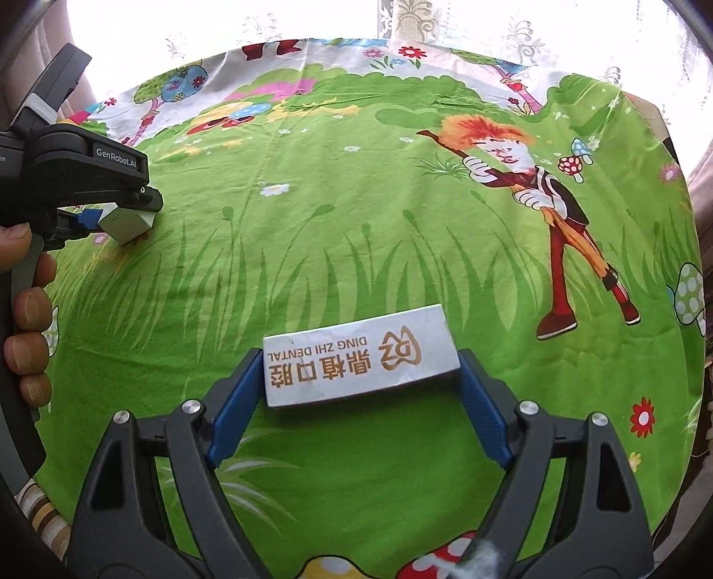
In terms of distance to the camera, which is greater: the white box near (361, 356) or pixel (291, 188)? Pixel (291, 188) is deeper.
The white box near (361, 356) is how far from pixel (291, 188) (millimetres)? roughly 132 millimetres
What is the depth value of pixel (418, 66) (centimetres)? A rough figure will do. Roughly 31 centimetres from the viewpoint.
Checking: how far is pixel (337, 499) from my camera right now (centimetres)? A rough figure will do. 9 centimetres.
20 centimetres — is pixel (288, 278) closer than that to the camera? yes
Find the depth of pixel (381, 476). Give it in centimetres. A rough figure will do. 9 centimetres or so.
